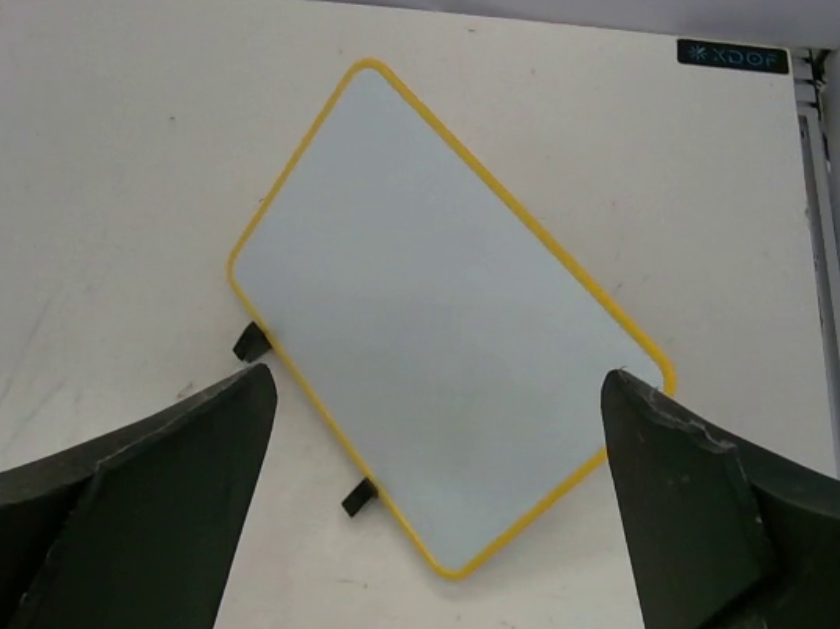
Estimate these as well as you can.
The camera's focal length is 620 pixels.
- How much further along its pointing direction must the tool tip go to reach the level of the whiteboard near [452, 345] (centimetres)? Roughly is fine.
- Roughly 16 cm.
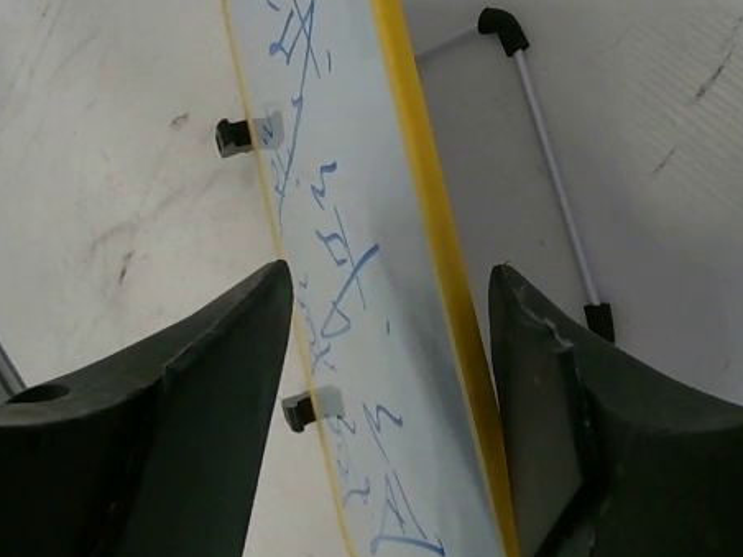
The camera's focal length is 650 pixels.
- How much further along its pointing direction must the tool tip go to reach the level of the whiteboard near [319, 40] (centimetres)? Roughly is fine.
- Roughly 7 cm.
